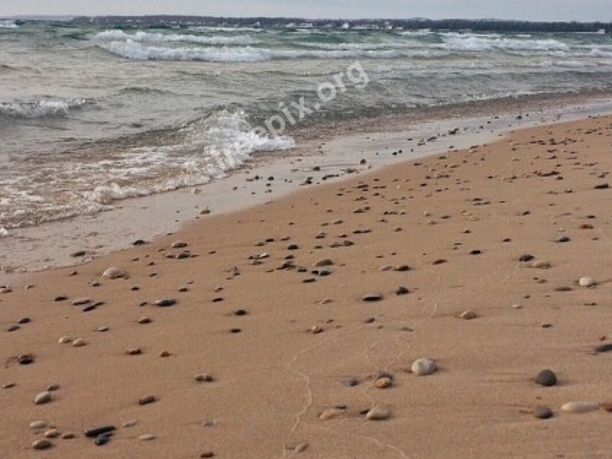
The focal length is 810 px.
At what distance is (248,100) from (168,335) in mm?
15867

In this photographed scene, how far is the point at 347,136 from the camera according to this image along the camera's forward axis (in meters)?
16.1

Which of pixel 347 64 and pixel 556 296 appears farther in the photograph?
pixel 347 64

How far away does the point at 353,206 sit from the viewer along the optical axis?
9178mm

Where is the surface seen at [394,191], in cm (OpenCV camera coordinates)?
(108, -47, 994)

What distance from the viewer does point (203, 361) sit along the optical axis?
15.5 feet

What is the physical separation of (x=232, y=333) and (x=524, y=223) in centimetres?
343

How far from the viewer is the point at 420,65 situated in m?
33.1

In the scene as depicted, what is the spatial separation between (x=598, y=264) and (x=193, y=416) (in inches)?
130

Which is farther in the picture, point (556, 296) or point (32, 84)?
point (32, 84)

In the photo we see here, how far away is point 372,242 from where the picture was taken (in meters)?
7.36

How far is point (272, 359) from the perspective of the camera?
4582mm

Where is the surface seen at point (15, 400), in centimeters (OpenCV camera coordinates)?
(-157, 91, 451)

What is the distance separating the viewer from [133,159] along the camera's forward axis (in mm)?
12767

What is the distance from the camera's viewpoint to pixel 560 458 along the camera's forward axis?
3.17 meters

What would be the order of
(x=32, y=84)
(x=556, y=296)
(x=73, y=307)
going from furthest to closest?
(x=32, y=84)
(x=73, y=307)
(x=556, y=296)

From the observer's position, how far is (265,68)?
3039cm

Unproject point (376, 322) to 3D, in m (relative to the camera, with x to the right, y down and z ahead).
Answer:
(0.43, 0.56, 5.00)

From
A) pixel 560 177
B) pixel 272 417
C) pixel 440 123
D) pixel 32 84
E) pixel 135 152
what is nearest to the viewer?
pixel 272 417

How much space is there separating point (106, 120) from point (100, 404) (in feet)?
43.7

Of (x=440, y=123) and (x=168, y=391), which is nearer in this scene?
(x=168, y=391)

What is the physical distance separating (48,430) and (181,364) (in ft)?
2.96

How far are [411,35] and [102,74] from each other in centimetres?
4366
